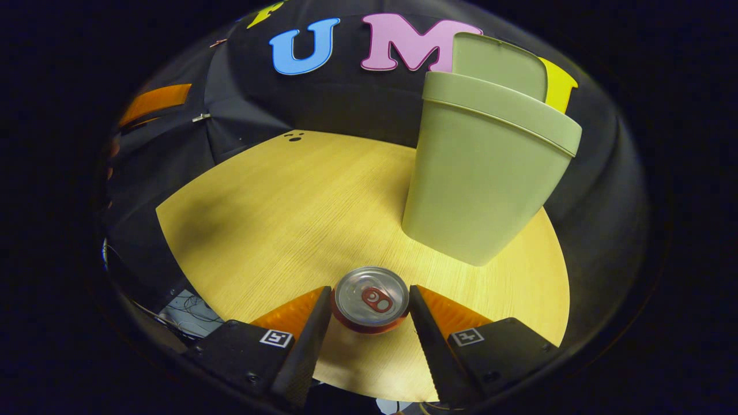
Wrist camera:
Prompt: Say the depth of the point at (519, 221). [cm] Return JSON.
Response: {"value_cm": 18.2}

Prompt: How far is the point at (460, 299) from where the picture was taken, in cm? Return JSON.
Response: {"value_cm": 22.2}

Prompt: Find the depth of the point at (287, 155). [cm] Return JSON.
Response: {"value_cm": 53.8}

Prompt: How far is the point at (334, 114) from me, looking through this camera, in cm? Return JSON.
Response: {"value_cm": 60.8}

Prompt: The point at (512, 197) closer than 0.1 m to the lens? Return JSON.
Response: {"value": false}

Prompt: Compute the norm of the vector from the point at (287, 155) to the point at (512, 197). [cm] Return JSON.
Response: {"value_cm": 60.3}

